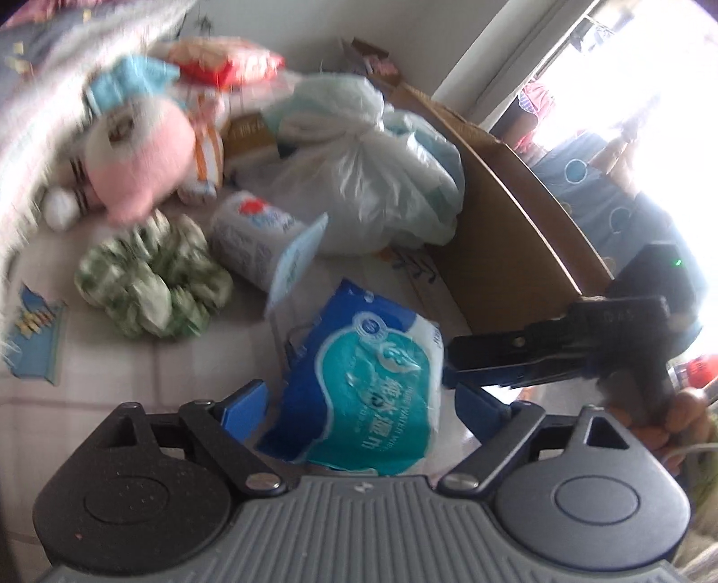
What's nearer the camera in this picture, the spot at pixel (474, 180) or the point at pixel (111, 381)?
point at pixel (111, 381)
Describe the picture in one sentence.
A black gripper is positioned around a blue and teal packet on a light surface, with a green scrunchie, a pink plush toy, a plastic bag and a cardboard box nearby, and a hand holding another black device at the right.
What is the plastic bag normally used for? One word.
Carrying
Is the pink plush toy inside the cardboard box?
No, the pink plush toy is outside the cardboard box.
How far into the scene is the spot at pixel (363, 465), counting from the camera? Measure in mm. Digits only.
158
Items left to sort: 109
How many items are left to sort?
There are 109 items left to sort.
